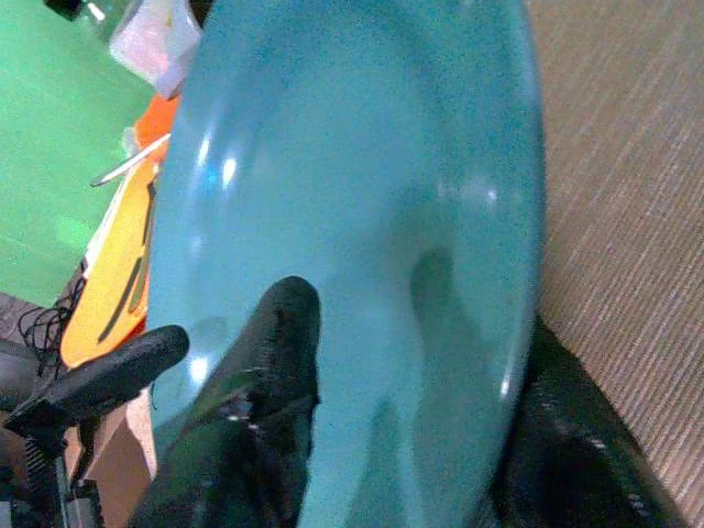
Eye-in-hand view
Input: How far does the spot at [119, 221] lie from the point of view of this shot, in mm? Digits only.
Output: 463
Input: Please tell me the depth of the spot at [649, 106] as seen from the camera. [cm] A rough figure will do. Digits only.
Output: 12
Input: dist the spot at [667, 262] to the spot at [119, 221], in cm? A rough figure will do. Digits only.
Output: 48
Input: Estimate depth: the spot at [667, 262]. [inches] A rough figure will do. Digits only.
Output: 4
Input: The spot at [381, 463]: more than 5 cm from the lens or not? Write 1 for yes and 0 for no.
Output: 1
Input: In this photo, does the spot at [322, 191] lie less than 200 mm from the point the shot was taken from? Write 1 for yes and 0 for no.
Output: 1
